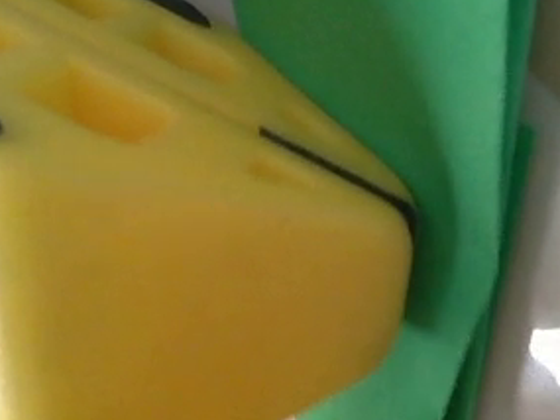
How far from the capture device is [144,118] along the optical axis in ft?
0.206

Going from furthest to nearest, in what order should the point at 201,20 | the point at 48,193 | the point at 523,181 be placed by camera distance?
the point at 201,20 > the point at 523,181 > the point at 48,193

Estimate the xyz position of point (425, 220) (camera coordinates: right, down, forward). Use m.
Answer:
(0.014, 0.001, 0.072)

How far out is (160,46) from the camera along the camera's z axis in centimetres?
8.2

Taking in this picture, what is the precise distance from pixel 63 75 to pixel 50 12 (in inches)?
0.51

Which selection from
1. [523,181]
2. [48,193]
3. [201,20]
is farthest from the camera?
[201,20]

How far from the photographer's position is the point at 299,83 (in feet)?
0.277

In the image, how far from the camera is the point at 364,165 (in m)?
0.073

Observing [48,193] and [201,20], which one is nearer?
[48,193]

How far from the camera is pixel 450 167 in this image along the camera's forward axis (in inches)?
2.71

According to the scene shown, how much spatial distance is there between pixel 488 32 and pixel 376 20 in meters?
0.012

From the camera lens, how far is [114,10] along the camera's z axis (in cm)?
8.3

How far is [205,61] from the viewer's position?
83 millimetres

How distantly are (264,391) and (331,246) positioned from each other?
0.013 m

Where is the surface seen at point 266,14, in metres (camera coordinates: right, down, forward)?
(-0.001, -0.020, 0.086)

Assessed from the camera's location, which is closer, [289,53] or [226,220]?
[226,220]

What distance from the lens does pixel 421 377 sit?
7.4 centimetres

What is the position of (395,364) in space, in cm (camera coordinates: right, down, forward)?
(1.2, 1.5, 7.5)

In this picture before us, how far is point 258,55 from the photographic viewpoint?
0.088 meters

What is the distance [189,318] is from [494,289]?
0.031 meters

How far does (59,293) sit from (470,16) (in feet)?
0.126
